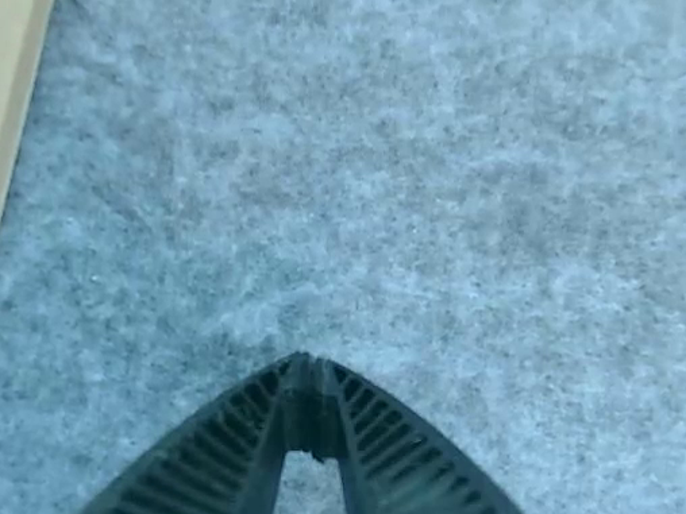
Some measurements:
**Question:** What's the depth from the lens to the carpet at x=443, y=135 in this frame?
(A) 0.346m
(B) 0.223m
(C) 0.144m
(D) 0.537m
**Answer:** C

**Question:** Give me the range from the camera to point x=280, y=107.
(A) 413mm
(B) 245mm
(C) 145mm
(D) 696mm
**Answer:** C

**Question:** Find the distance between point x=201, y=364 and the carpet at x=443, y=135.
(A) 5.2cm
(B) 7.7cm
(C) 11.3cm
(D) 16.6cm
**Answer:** B

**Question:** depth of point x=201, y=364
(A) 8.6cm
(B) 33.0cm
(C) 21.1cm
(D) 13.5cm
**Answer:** D

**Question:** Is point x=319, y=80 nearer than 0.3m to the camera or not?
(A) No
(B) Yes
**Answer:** B

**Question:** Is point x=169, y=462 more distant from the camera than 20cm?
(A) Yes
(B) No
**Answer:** B

